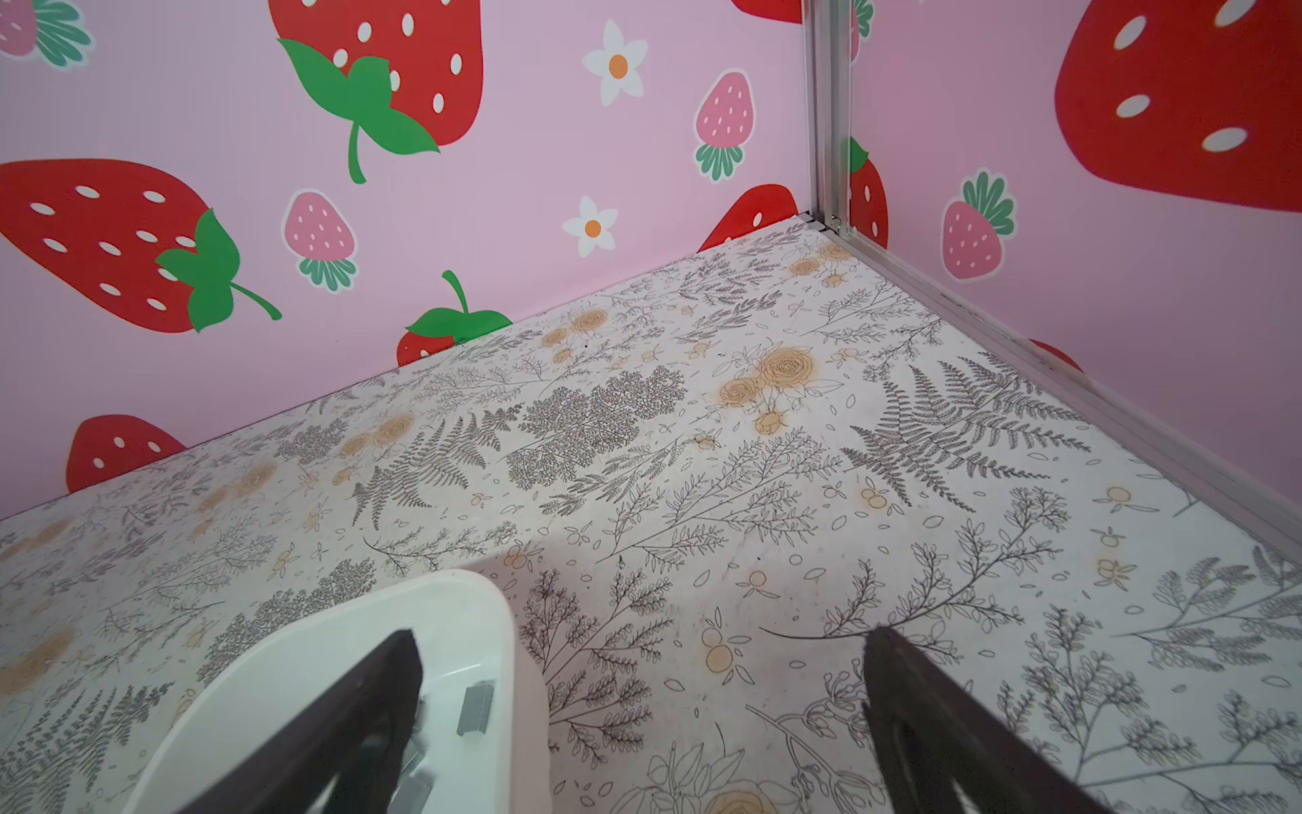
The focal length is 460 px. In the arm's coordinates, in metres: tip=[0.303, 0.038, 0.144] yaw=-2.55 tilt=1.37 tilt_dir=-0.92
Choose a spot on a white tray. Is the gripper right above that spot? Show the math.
White tray: pixel (479, 585)
Spot straight below the gripper: below the picture
Offset right in the picture ~ -0.094 m
Offset up in the picture ~ 0.069 m
Picture right, in the arm's axes = (cos(yaw), sin(yaw)) = (cos(-2.55), sin(-2.55)) = (-0.830, -0.558)
Picture up, in the arm's axes = (-sin(yaw), cos(yaw)) = (0.558, -0.830)
Move = offset right * picture right + offset up * picture up = -0.094 * (-0.830, -0.558) + 0.069 * (0.558, -0.830) = (0.117, -0.005) m
Goal = tip + move = (0.303, 0.038) + (0.117, -0.005) = (0.420, 0.033) m
Length of the move = sqrt(0.117**2 + (-0.005)**2) = 0.117 m
Lined up (within 0.02 m)? 0.117 >= 0.02, so no
